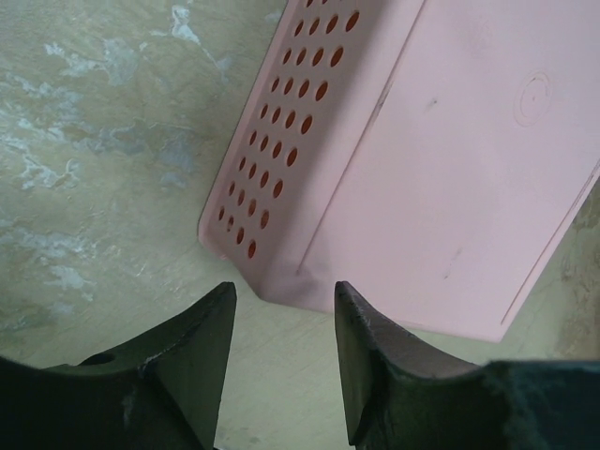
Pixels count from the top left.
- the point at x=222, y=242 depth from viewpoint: 187 millimetres.
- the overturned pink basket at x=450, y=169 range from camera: 166 millimetres.
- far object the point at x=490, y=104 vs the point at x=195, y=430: The point at x=490, y=104.
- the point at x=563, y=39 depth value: 167 millimetres.
